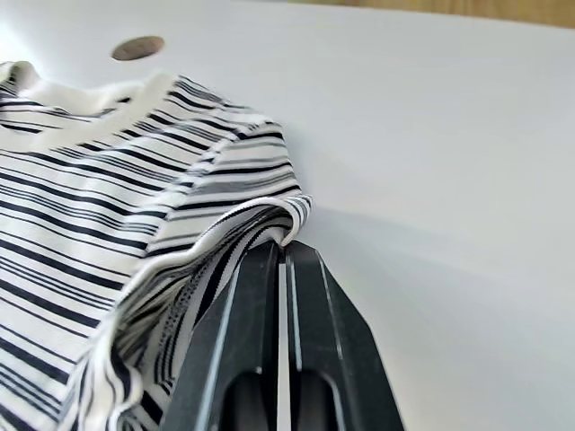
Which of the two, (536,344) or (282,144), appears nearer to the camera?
(536,344)

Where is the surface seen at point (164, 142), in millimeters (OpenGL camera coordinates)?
(-73, 54, -166)

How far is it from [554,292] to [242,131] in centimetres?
16.5

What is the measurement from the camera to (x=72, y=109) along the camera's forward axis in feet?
0.628

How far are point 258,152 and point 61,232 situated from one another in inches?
4.24

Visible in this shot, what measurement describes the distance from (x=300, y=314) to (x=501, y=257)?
0.116m

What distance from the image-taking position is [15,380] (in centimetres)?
10.4

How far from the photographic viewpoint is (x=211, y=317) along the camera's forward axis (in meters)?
0.063

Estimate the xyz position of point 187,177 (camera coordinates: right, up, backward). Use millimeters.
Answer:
(-52, 29, -145)

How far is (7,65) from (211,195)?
0.255 m

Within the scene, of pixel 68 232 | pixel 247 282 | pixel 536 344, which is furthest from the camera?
pixel 68 232

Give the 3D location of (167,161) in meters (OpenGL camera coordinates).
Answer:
(-0.069, 0.041, -0.159)

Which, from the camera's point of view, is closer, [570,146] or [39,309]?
[39,309]

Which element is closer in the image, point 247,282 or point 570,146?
point 247,282

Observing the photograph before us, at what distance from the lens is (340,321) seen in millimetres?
61

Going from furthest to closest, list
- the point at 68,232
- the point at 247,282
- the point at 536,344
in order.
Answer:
1. the point at 68,232
2. the point at 536,344
3. the point at 247,282

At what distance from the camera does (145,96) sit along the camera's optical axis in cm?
18.6

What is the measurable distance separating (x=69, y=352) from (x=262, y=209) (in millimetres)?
95

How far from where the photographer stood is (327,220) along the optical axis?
14.0 cm

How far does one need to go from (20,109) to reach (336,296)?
26.4 centimetres

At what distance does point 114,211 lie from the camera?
14.2 cm

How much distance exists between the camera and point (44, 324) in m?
0.115

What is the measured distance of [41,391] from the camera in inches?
3.99
